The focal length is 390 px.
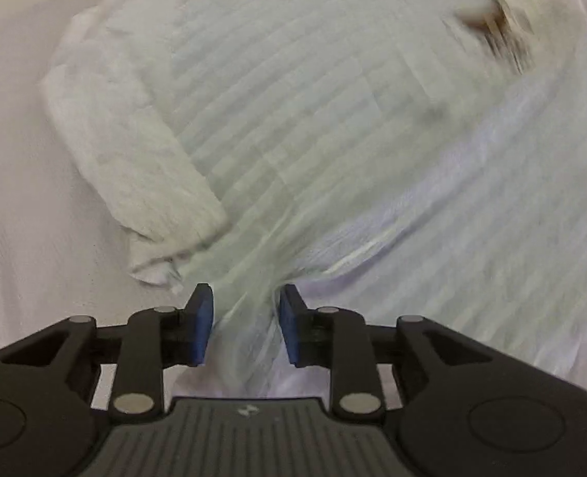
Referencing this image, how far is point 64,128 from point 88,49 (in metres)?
0.080

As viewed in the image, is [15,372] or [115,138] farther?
[115,138]

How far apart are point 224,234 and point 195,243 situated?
0.017 meters

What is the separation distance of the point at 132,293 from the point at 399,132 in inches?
8.18

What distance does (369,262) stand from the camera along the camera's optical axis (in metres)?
0.213

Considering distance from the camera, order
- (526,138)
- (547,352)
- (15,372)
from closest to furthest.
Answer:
(15,372) → (547,352) → (526,138)

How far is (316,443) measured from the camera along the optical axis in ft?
0.186

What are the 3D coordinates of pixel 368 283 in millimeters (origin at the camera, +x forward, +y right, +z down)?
(211, 42, 25)

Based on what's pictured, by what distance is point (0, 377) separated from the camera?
2.22 inches

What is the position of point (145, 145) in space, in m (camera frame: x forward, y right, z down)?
(0.243, -0.099, -0.062)

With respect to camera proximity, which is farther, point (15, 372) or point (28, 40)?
point (28, 40)

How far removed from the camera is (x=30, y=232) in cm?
23.5

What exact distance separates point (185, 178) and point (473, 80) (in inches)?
9.54

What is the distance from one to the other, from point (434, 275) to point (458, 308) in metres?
0.025

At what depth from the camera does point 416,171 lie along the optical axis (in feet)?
0.795

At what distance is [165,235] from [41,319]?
113 mm

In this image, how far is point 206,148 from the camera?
251mm

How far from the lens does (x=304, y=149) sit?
9.89 inches

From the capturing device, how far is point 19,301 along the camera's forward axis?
22.3 cm

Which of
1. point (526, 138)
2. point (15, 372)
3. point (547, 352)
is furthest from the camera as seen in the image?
point (526, 138)

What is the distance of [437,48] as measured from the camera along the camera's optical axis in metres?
0.289

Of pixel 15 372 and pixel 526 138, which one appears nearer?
pixel 15 372

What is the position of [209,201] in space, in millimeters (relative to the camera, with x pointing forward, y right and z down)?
(226, -50, -22)
